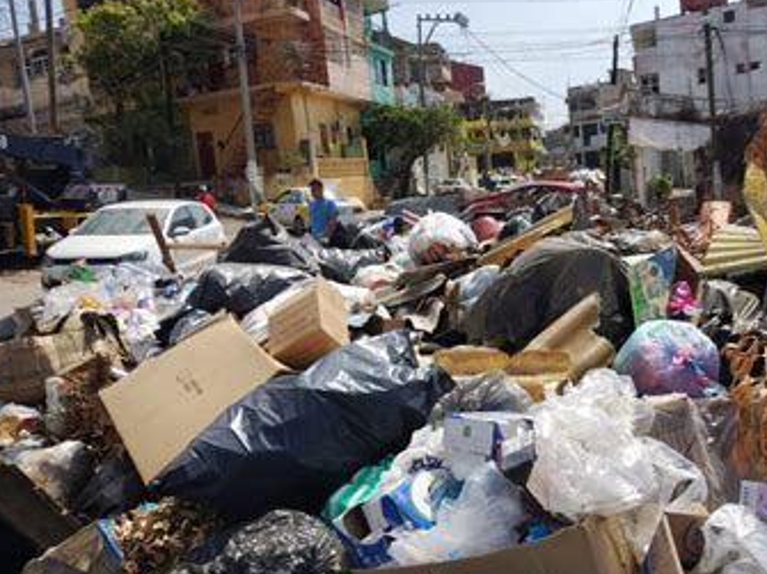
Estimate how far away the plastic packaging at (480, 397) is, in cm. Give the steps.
Endpoints: (429, 416), (533, 401)
Physical span ≈ 34.2 cm
Apparent span = √((533 - 429)² + (416 - 401)²) = 105 px
Focal length ≈ 900 px
Distance from the camera = focal length × physical span / apparent span = 900 × 34.2 / 105 = 293.1 cm
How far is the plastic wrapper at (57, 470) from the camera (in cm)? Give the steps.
Endpoints: (16, 455), (72, 501)
Physical span ≈ 26.7 cm
Apparent span = √((72 - 16)² + (501 - 455)²) = 72 px
Distance from the camera = focal length × physical span / apparent span = 900 × 26.7 / 72 = 333.8 cm
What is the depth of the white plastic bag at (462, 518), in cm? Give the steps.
Endpoints: (399, 565), (507, 477)
Physical span ≈ 35.2 cm
Apparent span = √((507 - 399)² + (565 - 477)²) = 139 px
Distance from the camera = focal length × physical span / apparent span = 900 × 35.2 / 139 = 227.9 cm
